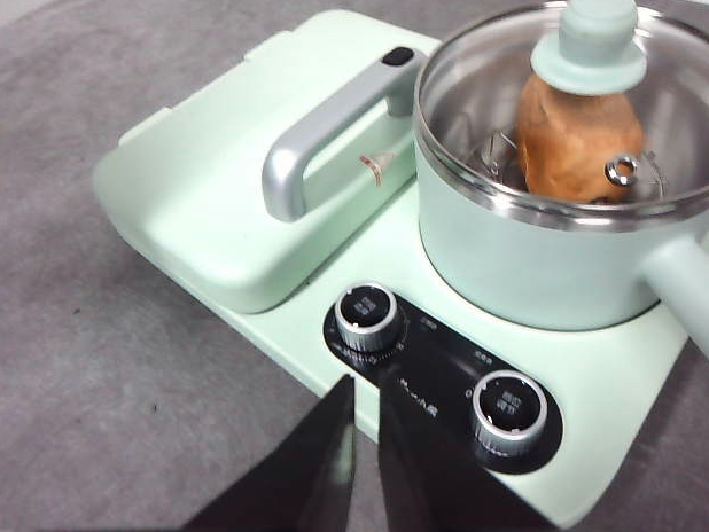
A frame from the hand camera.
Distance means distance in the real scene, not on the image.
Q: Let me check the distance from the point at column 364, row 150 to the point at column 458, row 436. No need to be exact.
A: It comes to 17 cm.
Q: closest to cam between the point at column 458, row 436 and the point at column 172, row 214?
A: Closer: the point at column 458, row 436
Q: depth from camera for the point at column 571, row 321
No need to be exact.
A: About 26 cm from the camera.
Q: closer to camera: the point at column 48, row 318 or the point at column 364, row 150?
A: The point at column 364, row 150, by the look of it.
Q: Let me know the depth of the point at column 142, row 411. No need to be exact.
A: It's about 33 cm away.
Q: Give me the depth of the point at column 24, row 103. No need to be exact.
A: About 57 cm.
